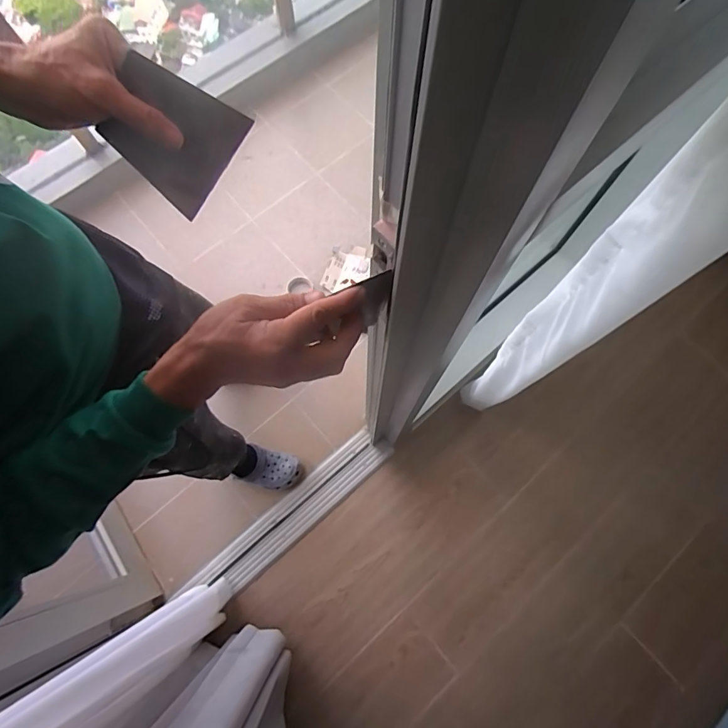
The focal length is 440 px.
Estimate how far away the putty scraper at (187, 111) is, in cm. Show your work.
Endpoints: (117, 72), (240, 146)
Real span ≈ 12.2 cm
Span in pixels = √((240 - 117)² + (146 - 72)²) = 144 px
Distance = focal length · real span / span in pixels = 440 · 12.2 / 144 = 37.3 cm
